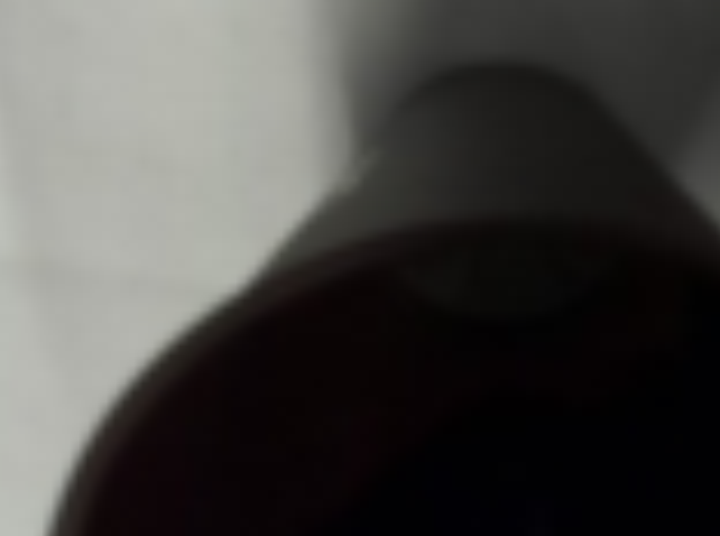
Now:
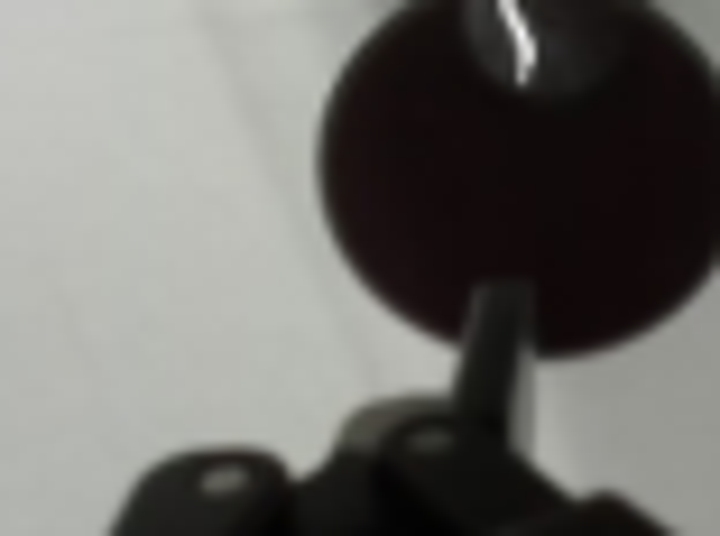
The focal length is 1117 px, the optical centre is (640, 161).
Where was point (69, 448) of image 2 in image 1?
out of view
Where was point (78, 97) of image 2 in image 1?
out of view
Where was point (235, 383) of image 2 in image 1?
out of view
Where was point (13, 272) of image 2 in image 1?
out of view
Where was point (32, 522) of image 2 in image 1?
out of view
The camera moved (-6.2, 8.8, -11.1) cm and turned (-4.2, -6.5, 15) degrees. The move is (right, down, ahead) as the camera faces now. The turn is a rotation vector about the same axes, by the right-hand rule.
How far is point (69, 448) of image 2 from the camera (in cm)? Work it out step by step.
Same point in image 1: out of view, so can't triangulate
Depth ≈ 42.2 cm
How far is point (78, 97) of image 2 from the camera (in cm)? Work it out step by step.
Same point in image 1: out of view, so can't triangulate
Depth ≈ 36.7 cm
